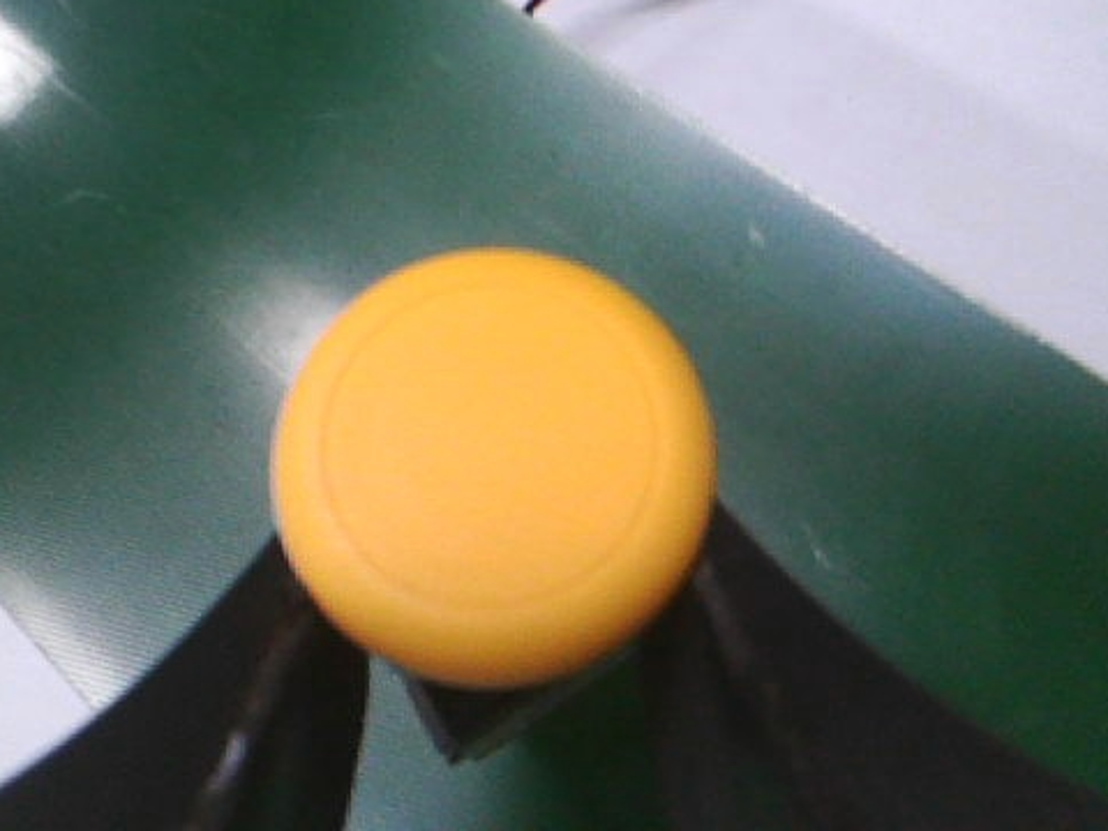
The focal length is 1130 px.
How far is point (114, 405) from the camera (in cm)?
21.5
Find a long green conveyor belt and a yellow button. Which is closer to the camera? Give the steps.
Long green conveyor belt: at (114, 98), depth ≈ 24.0 cm
Yellow button: at (492, 483), depth ≈ 8.0 cm
Comparison: 8.0 < 24.0
Answer: yellow button
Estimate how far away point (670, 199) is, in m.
0.207
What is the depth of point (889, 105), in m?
0.283
